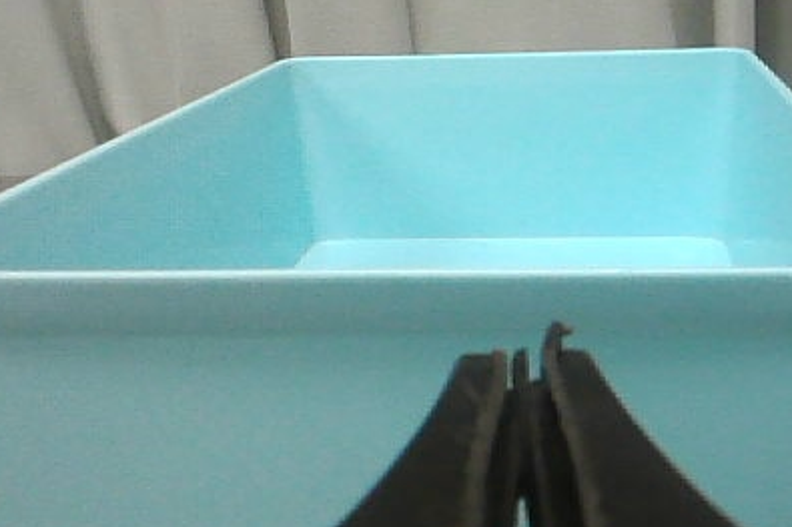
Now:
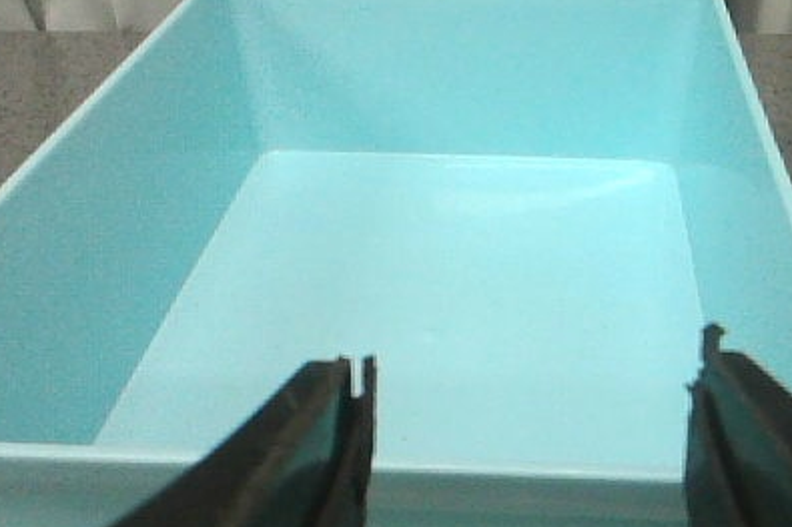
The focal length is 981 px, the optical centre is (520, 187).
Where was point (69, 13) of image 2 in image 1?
hidden
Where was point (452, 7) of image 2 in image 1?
[500, 87]
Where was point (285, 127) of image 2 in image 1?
[338, 216]
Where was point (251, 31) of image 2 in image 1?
[310, 119]
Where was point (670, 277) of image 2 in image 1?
hidden
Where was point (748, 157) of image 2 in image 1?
out of view
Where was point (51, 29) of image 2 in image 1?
hidden
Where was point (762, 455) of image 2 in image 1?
on the gripper
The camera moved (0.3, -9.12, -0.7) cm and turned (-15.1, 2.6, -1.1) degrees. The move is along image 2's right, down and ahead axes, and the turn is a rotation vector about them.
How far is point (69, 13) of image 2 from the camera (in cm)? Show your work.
Match in image 1: hidden, so can't triangulate
Estimated depth ≈ 66.6 cm
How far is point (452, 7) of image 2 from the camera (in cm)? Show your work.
Match in image 1: (500, 87)
Lens distortion: small
Without the rotation = (500, 87) rotated by (15.1, -2.6, 1.1) degrees = (457, -189)
Parallax in y = -189 - 7 = -196 px
Pixels from centre = -189 - 187 = -376 px
Depth = (focal length * move down - pixels from centre * move ahead) / parallax = (981 * (-9.12) - (-376) * (-0.7)) / (-196) = (-8946.72 - 263.2) / (-196) = -9209.92 / (-196) = 47.0 cm
